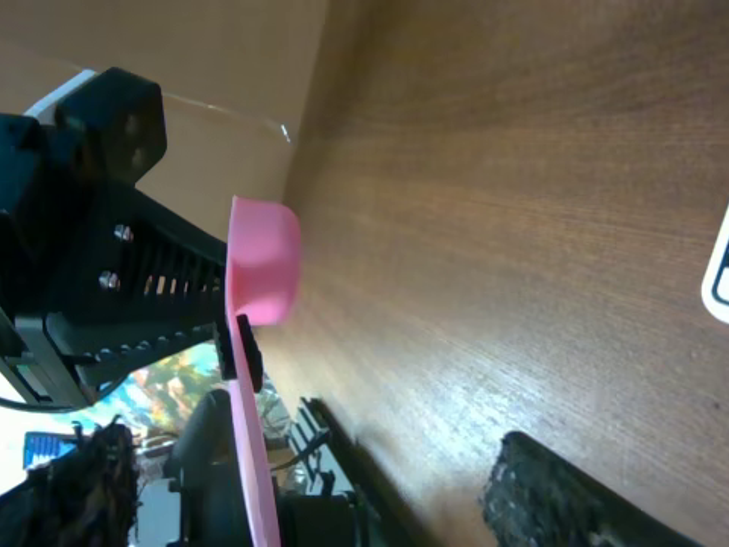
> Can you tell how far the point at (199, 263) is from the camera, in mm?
Depth: 182 mm.
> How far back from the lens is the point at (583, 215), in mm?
Close to 296 mm.
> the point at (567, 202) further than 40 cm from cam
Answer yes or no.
no
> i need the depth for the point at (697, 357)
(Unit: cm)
Depth: 22.8 cm.
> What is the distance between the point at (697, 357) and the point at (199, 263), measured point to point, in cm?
My estimate is 21.7 cm.
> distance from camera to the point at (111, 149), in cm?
Maybe 19.3 cm.
